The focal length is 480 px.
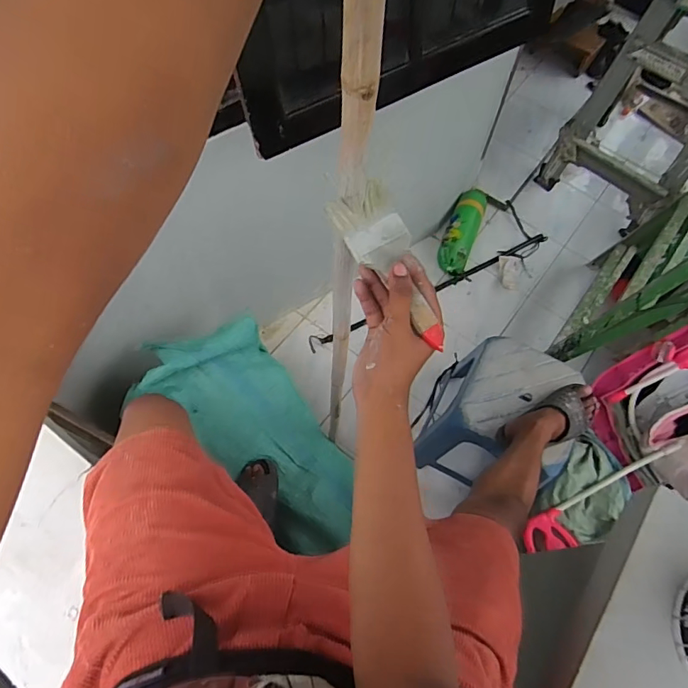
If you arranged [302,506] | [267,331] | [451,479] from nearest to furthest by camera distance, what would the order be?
[302,506], [451,479], [267,331]

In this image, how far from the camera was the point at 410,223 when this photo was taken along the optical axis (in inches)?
71.92

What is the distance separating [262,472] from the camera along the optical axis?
3.677 ft

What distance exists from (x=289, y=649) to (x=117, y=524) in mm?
226

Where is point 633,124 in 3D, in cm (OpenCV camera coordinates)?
(136.9, -103.9, 229.6)

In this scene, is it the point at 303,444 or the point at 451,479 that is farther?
the point at 451,479

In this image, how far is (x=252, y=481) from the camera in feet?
3.65

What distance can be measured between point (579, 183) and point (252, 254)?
4.619 ft

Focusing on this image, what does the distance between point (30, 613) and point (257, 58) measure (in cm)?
85.1

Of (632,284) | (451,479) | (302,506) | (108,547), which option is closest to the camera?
(108,547)

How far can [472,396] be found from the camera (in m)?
1.20

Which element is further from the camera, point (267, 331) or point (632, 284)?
point (267, 331)

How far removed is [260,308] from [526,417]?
918 mm

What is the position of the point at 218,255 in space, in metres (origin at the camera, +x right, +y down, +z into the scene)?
(-0.369, -0.259, 1.421)

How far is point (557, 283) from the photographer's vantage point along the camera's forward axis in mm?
1908

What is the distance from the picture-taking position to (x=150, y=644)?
0.45m

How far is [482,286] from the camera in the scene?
6.050 feet

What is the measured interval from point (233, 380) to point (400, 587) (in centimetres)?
86.3

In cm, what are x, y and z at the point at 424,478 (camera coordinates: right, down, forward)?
(25.0, 41.7, 150.3)

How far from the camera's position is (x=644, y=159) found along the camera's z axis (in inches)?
93.43

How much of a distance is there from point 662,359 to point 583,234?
925mm

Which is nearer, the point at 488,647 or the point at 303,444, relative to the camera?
the point at 488,647

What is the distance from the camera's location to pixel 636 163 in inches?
93.57
